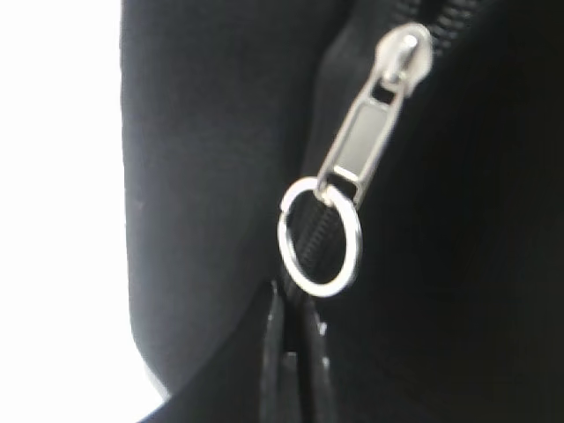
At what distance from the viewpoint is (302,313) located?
0.100 m

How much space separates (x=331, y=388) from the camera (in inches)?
2.79

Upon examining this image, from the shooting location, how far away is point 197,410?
6.3 cm

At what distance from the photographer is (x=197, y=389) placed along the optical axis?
0.069 m

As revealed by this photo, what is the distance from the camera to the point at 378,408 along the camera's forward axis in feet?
0.213

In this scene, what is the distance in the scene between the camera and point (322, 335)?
0.089 metres

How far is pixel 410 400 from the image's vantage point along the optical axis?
2.67 inches

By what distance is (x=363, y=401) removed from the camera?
67 mm

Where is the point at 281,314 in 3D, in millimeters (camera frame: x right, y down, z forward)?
(-1, 26, 99)

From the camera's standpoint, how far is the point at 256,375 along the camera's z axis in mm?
74
